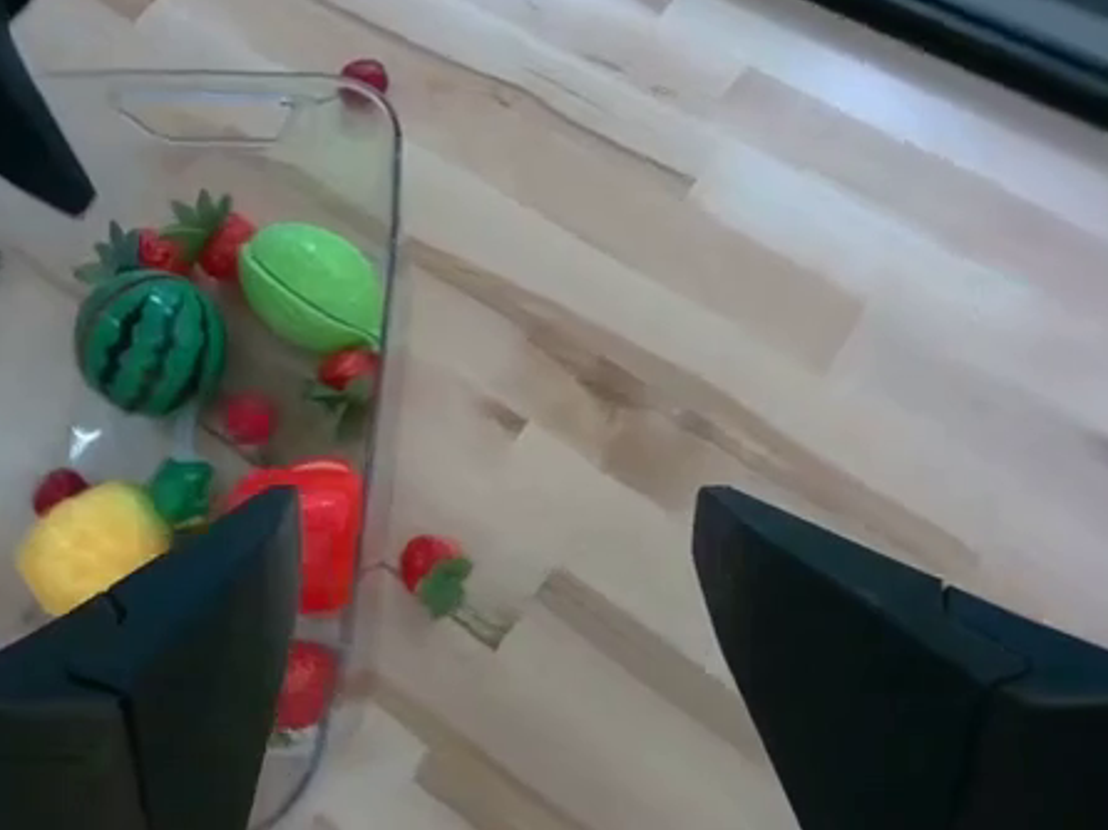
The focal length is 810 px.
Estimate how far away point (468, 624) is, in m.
0.327
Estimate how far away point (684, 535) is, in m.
0.332
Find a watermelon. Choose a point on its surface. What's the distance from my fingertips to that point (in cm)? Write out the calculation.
Where the fingertips would meet: at (523, 518), depth ≈ 10.9 cm
Watermelon: at (152, 341), depth ≈ 32.5 cm
Forward = object depth − fingertip depth = 32.5 − 10.9 = 21.6 cm
Right of the fingertips ≈ -12.8 cm
Down from the fingertips ≈ -3.4 cm
Straight-line distance = √(forward² + right² + down²) = √(21.6² + (-12.8)² + (-3.4)²) = 25.3 cm
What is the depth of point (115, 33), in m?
0.456
